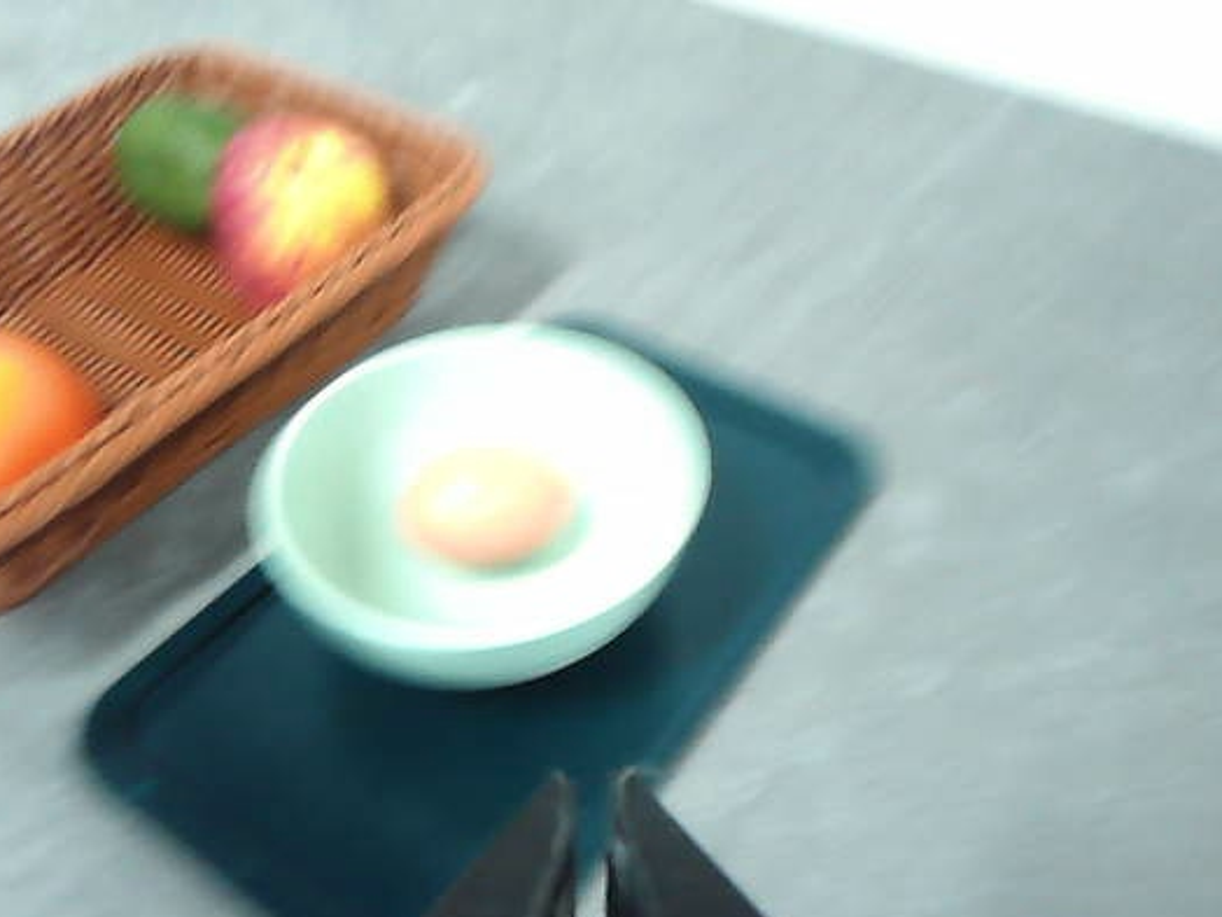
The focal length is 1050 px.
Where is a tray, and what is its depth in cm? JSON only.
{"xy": [22, 239], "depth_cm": 45.2}
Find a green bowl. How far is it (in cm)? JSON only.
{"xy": [560, 395], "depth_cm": 36.2}
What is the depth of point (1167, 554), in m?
0.382
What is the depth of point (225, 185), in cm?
40.7
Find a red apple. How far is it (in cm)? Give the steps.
Position in the image: (302, 185)
Endpoints: (216, 248), (363, 138)
Apparent span = sqrt((363 - 216)^2 + (248 - 138)^2) = 184 px
True span ≈ 7.4 cm
Distance = focal length * true span / apparent span = 1050 * 7.4 / 184 = 42.2 cm
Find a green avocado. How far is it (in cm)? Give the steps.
Position in the image: (173, 138)
Endpoints: (150, 213), (189, 98)
Apparent span = sqrt((189 - 150)^2 + (213 - 98)^2) = 121 px
True span ≈ 5.2 cm
Distance = focal length * true span / apparent span = 1050 * 5.2 / 121 = 45.1 cm
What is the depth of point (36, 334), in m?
0.453
